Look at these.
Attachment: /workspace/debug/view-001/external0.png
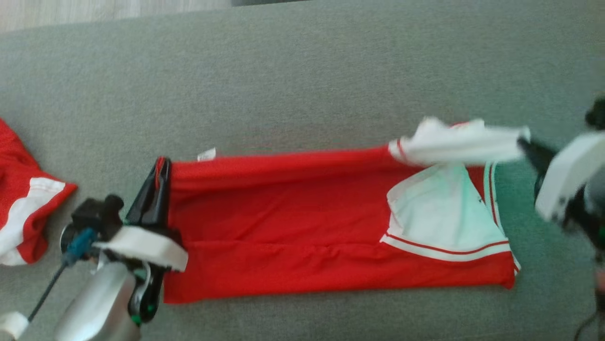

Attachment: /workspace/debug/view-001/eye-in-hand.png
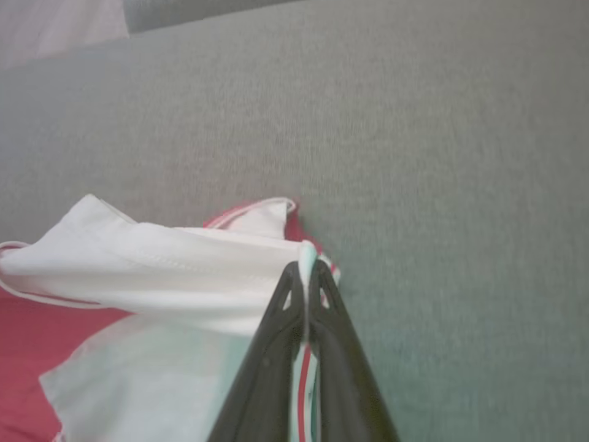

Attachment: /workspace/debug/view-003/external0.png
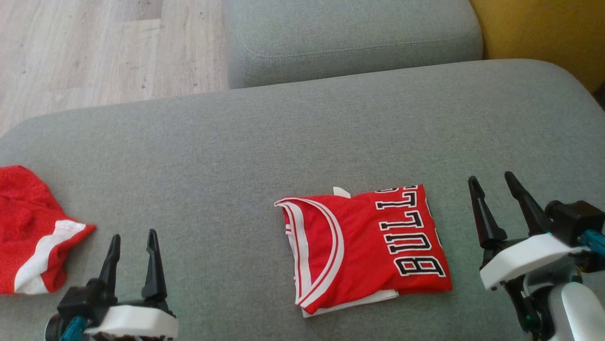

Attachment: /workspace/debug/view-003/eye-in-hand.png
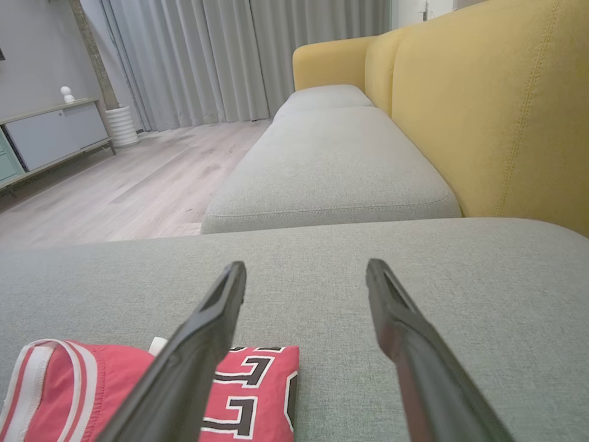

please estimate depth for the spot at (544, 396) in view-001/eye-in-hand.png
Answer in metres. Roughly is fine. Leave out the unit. 0.14
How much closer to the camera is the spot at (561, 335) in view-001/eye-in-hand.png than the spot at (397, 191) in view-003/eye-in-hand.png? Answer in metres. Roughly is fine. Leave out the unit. 0.47
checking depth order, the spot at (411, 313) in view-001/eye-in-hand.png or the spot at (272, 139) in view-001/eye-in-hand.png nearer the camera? spot at (411, 313) in view-001/eye-in-hand.png
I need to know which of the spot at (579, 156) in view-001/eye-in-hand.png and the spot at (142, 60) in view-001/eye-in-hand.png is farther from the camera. spot at (142, 60) in view-001/eye-in-hand.png
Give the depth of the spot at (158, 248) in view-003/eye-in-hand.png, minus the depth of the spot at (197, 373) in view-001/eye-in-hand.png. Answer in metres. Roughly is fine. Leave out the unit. 0.30
